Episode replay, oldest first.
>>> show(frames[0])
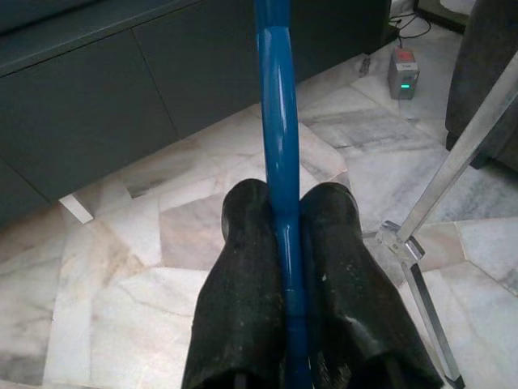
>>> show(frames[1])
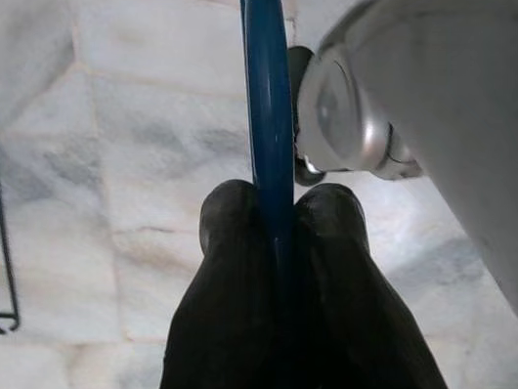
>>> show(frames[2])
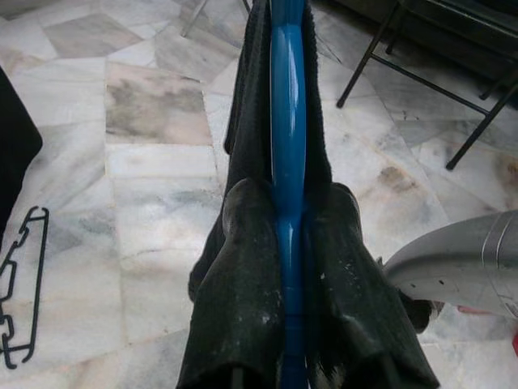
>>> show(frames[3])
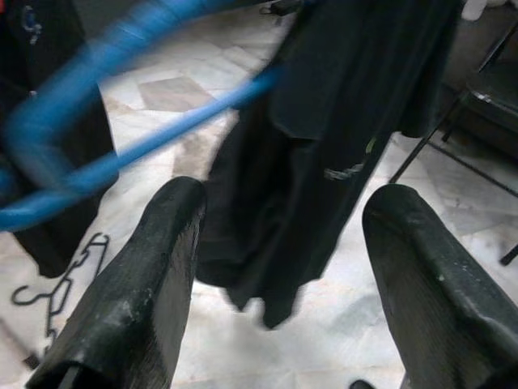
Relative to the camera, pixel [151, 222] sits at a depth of seven centimetres.
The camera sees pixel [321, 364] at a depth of seventy-five centimetres.
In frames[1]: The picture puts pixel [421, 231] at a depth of sixty centimetres.
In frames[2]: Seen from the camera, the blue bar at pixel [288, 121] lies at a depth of eight centimetres.
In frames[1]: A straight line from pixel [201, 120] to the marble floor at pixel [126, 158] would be thirteen centimetres long.
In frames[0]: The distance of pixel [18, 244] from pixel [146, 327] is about fifty-four centimetres.
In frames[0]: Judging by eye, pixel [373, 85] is one hundred nineteen centimetres from the camera.
